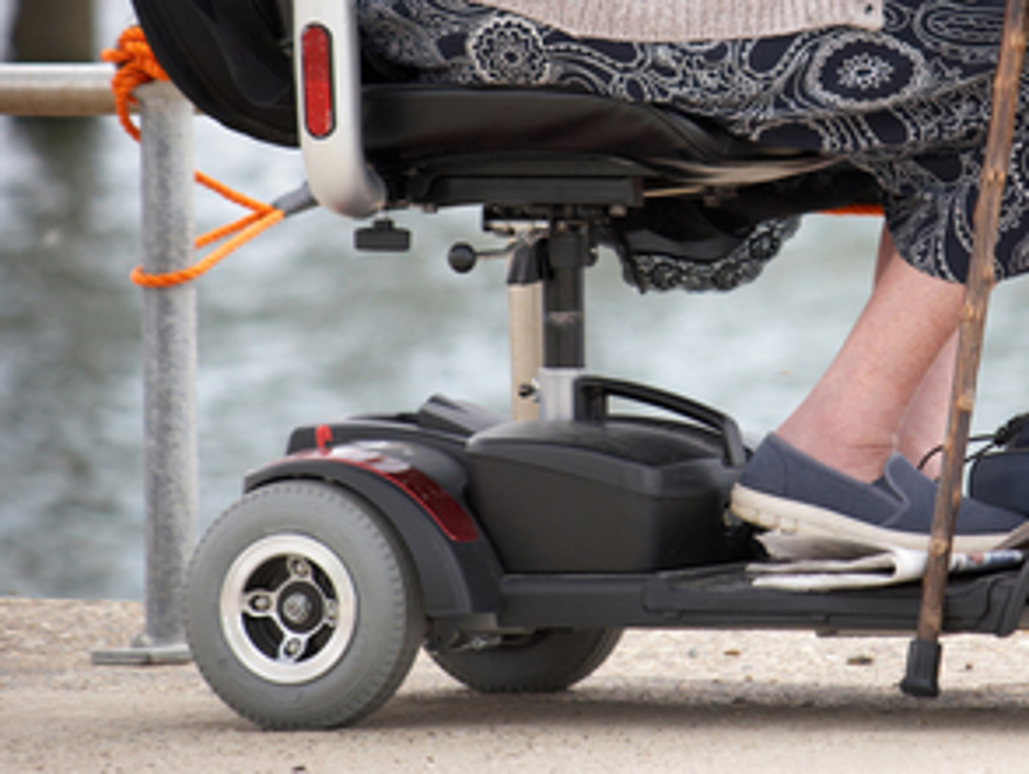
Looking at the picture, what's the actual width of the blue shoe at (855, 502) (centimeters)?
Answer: 8.8
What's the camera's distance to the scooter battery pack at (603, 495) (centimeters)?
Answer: 278.9
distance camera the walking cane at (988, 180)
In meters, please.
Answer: 2.650
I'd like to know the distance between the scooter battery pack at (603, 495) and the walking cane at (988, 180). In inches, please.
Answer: 19.6
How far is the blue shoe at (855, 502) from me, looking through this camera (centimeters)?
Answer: 273.0
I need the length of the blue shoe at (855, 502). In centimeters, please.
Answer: 26.5
